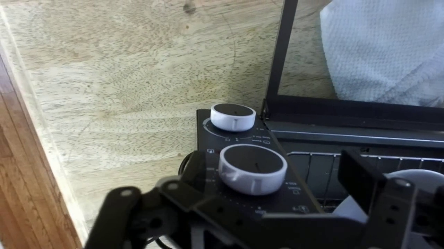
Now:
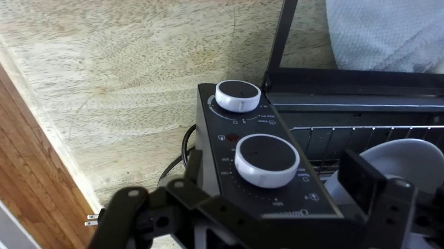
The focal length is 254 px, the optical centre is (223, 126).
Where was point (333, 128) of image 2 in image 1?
[334, 155]
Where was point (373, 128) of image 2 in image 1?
[379, 158]
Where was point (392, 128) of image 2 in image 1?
[401, 158]
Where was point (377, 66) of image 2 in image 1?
[380, 98]
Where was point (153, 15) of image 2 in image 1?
[159, 45]
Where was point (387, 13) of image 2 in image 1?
[383, 47]
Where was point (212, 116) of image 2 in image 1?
[204, 134]
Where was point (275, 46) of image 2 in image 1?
[272, 73]
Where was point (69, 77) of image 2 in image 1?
[76, 100]
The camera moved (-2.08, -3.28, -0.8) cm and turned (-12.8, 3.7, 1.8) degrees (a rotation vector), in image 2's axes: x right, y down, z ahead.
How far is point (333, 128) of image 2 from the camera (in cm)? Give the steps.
In image 1: (334, 155)
Lens distortion: small
Corrected for the turn = (334, 155) rotated by (12.8, -3.7, -1.8) degrees = (315, 95)
Parallax in y = 95 − 128 = -33 px
Pixels from centre = 95 − 126 = -31 px
Depth = (focal length × move down − pixels from centre × move ahead) ÷ parallax = (254 × (-3.28) − (-31) × (-0.8)) ÷ (-33) = (-833.12 − 24.8) ÷ (-33) = -857.92 ÷ (-33) = 26.0 cm
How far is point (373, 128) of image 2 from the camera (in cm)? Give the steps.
In image 1: (379, 158)
Lens distortion: small
Corrected for the turn = (379, 158) rotated by (12.8, -3.7, -1.8) degrees = (357, 96)
Parallax in y = 96 − 128 = -32 px
Pixels from centre = 96 − 126 = -30 px
Depth = (focal length × move down − pixels from centre × move ahead) ÷ parallax = (254 × (-3.28) − (-30) × (-0.8)) ÷ (-32) = (-833.12 − 24) ÷ (-32) = -857.12 ÷ (-32) = 26.8 cm
